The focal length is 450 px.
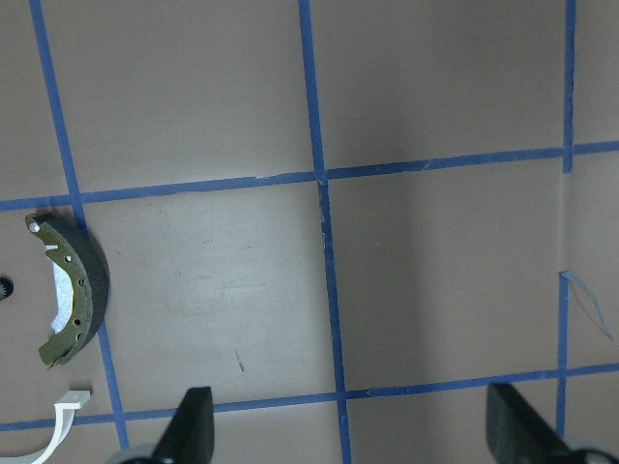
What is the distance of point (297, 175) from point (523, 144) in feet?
0.727

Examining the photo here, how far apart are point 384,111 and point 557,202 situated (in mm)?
197

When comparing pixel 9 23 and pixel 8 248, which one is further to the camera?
pixel 8 248

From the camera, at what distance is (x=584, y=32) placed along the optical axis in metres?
0.415

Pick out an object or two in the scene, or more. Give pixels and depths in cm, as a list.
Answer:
- brake shoe [73,291]: 44.4 cm

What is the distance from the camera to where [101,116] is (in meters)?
0.423

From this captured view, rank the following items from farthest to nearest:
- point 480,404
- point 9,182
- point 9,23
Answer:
point 480,404, point 9,182, point 9,23

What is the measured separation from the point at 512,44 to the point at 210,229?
1.102 ft

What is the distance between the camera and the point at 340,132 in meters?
0.430

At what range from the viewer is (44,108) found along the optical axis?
42.1 centimetres

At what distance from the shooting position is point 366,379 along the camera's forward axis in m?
0.484

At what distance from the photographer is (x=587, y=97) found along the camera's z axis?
42.7cm

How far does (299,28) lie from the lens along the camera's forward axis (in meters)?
0.410

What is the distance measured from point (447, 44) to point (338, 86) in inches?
4.23

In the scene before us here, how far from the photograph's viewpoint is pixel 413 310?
0.468 metres

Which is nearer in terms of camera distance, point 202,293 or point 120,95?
point 120,95

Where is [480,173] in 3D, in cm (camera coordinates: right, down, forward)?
(16.5, -5.9, 44.0)

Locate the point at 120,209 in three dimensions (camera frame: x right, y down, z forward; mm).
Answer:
(-188, -24, 441)
